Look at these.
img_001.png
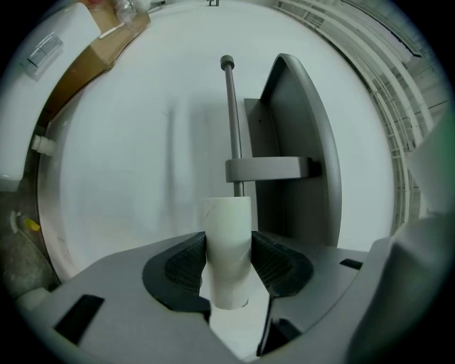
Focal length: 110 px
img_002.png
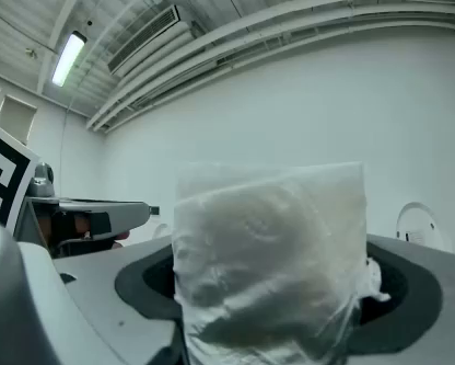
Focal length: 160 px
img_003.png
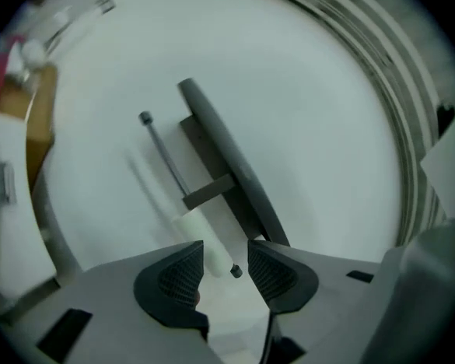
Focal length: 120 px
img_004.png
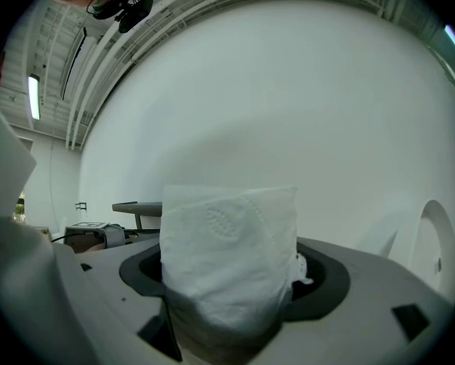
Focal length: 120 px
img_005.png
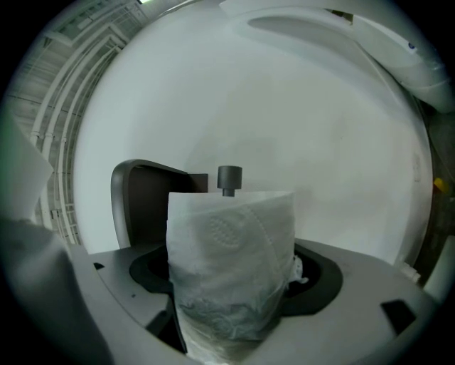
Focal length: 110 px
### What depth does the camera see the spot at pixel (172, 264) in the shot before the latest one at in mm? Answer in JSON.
{"answer_mm": 66}

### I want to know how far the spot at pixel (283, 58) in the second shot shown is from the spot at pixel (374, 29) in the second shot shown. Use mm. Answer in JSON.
{"answer_mm": 1096}

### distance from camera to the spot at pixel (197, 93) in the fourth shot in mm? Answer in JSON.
{"answer_mm": 296}

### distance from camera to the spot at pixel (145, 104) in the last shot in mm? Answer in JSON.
{"answer_mm": 174}

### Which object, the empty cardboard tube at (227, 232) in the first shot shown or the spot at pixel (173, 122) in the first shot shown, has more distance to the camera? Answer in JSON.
{"answer": "spot at pixel (173, 122) in the first shot shown"}

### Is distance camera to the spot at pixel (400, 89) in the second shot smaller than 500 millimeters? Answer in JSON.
{"answer": false}

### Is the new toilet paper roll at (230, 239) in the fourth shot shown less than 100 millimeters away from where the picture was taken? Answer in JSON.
{"answer": true}

